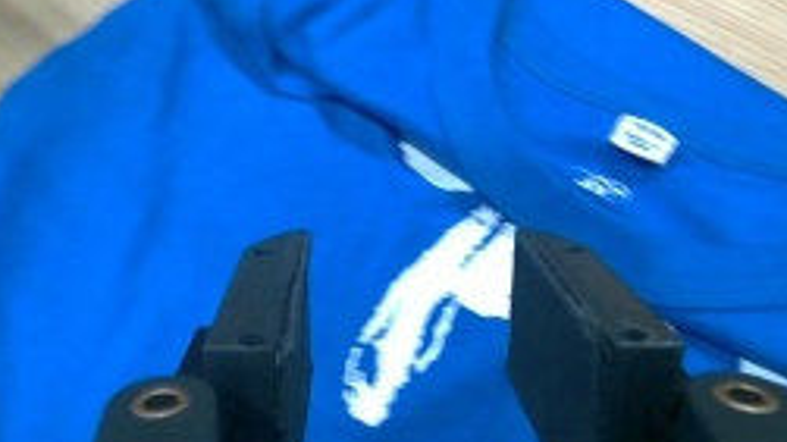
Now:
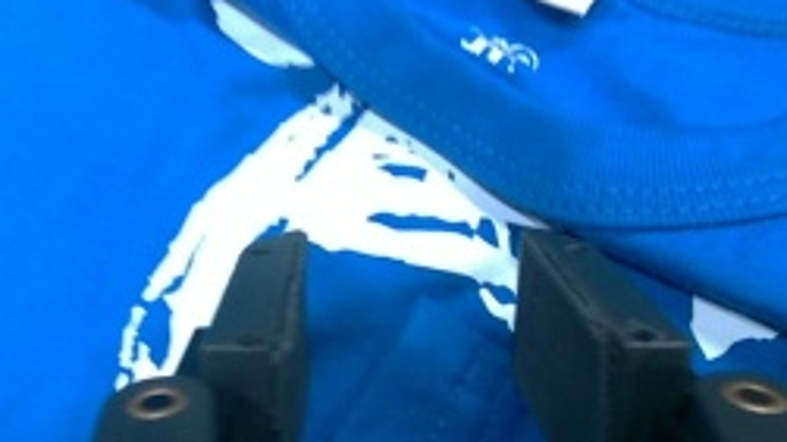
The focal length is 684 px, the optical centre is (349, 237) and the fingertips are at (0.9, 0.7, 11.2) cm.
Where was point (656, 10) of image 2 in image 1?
[714, 160]
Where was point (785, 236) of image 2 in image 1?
out of view
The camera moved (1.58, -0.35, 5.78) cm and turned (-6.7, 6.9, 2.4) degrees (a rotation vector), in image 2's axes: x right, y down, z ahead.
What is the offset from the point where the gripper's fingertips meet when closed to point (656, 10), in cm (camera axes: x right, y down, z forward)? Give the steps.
Match in image 1: (714, 160)
Lens distortion: small
With the camera's turn undone = (714, 160) rotated by (6.7, -6.9, -2.4) degrees = (615, 71)
Parallax in y = 71 − 10 = 61 px
Pixels from centre = 71 − 237 = -166 px
Depth = (focal length × move down − pixels from centre × move ahead) ÷ parallax = (684 × (-0.35) − (-166) × 5.78) ÷ 61 = (-239.4 − (-959.48)) ÷ 61 = 720.08 ÷ 61 = 11.8 cm
Right of the camera = (x − centre x) × depth ÷ focal length = (656 − 349) × 11.8 ÷ 684 = 5.3 cm
Down from the camera = (y − centre y) × depth ÷ focal length = (10 − 237) × 11.8 ÷ 684 = -3.9 cm
From the fingertips = (right, down, depth) − fingertips = (5.3, -3.9, 11.8) − (0.9, 0.7, 11.2) = (4.4, -4.6, 0.6) cm
Would closing now pinch that exact spot? no
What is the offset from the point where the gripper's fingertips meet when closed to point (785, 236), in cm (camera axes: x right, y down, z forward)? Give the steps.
Match in image 1: out of view, so can't triangulate
Estimated depth ≈ 8.4 cm
Right of the camera = (x − centre x) × depth ÷ focal length = (785 − 349) × 8.4 ÷ 684 = 5.4 cm
Down from the camera = (y − centre y) × depth ÷ focal length = (236 − 237) × 8.4 ÷ 684 = 0.0 cm
From the fingertips = (right, down, depth) − fingertips = (5.4, 0.0, 8.4) − (0.9, 0.7, 11.2) = (4.5, -0.7, -2.8) cm
Would closing now pinch that exact spot? maybe
